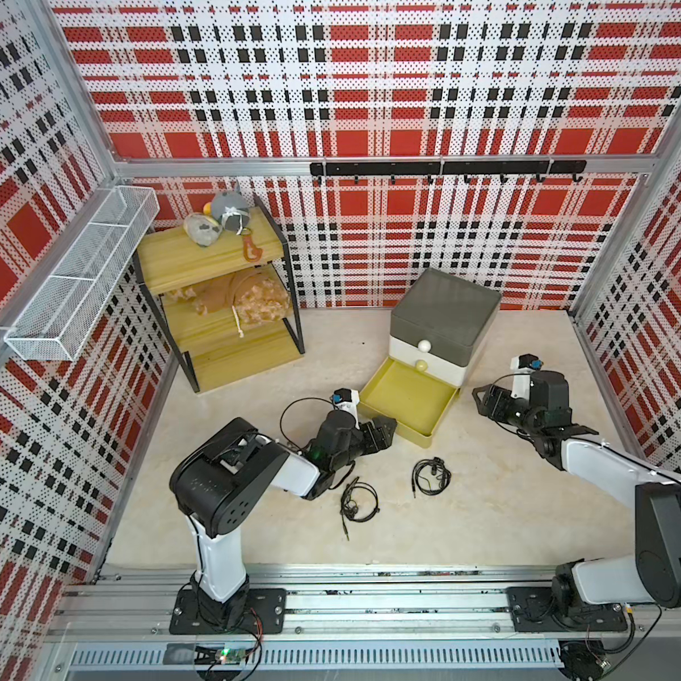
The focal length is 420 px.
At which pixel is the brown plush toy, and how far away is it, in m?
(256, 296), 0.899 m
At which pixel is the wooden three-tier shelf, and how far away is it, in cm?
(225, 314), 96.8 cm
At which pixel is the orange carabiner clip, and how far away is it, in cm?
(257, 255), 86.8 cm
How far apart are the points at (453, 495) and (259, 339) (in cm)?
65.4
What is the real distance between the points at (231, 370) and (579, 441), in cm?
84.0
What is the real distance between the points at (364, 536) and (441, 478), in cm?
20.6
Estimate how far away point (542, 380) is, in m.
0.72
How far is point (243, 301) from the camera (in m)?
0.91
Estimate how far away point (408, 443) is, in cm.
97.5
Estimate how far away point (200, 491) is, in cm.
49.6
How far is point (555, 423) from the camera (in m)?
0.72
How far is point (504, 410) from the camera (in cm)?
82.4
